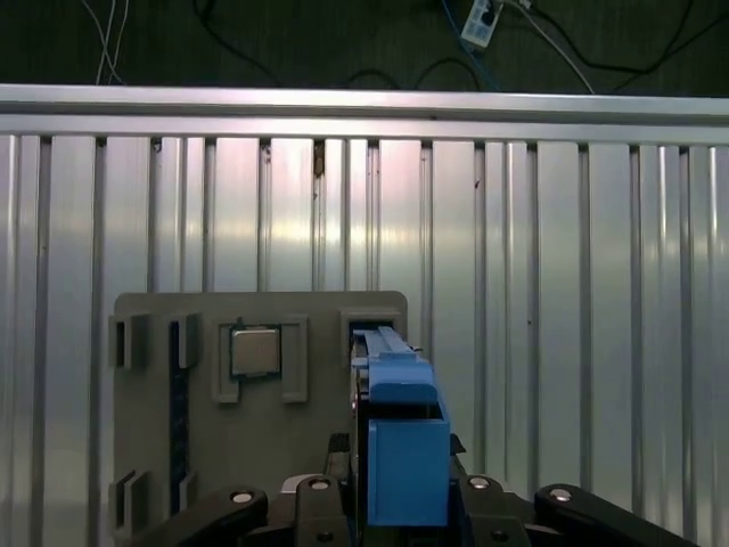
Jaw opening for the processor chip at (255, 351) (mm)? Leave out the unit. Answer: 32
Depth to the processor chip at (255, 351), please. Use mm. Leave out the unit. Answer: 310
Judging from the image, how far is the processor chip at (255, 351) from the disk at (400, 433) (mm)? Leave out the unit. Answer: 214
